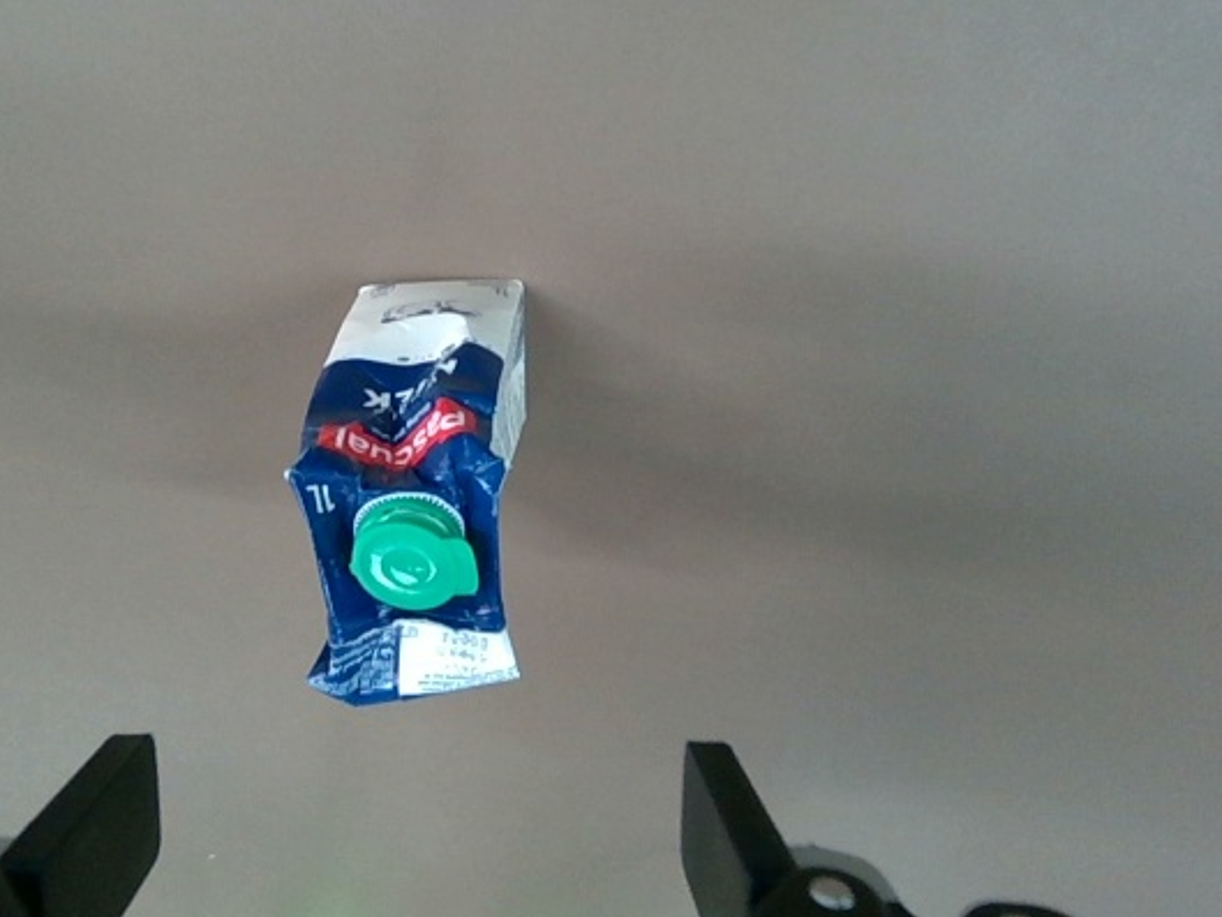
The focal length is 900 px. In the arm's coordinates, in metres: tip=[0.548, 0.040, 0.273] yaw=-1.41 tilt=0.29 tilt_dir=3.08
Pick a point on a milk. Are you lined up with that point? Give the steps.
Milk: pixel (414, 504)
Spot straight below the gripper: (463, 547)
Error right in the image ≈ -0.014 m
Error up in the image ≈ 0.008 m
Image right, in the arm's axes = (cos(yaw), sin(yaw)) = (cos(-1.41), sin(-1.41)) = (0.160, -0.987)
Image up, in the arm's axes = (-sin(yaw), cos(yaw)) = (0.987, 0.160)
Move = error right · image right + error up · image up = -0.014 · (0.160, -0.987) + 0.008 · (0.987, 0.160) = (0.006, 0.015) m
Target = tip + move = (0.548, 0.040) + (0.006, 0.015) = (0.554, 0.055) m
Length of the move = √(0.006² + 0.015²) = 0.016 m
Lined up (within 0.02 m)? 0.016 < 0.02, so yes
